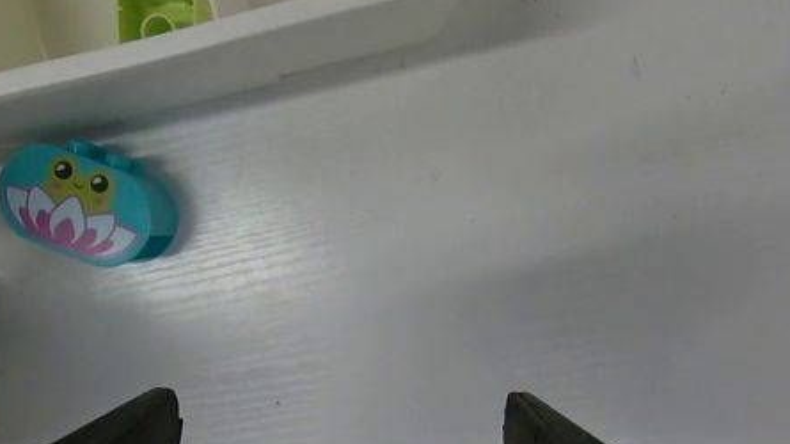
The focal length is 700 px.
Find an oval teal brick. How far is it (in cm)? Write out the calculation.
Location: (87, 203)
Edge pixels: (0, 171), (173, 235)
Size in pixels = √((173 - 0)² + (235 - 171)²) = 184 px
Real size ≈ 6.9 cm
Distance = focal length × real size / size in pixels = 700 × 6.9 / 184 = 26.2 cm
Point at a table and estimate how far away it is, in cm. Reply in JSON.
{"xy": [581, 253], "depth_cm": 28.7}
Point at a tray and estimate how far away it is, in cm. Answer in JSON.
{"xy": [226, 48], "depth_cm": 20.5}
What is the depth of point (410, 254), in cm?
29.1
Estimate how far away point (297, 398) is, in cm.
30.3
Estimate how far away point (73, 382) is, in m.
0.308
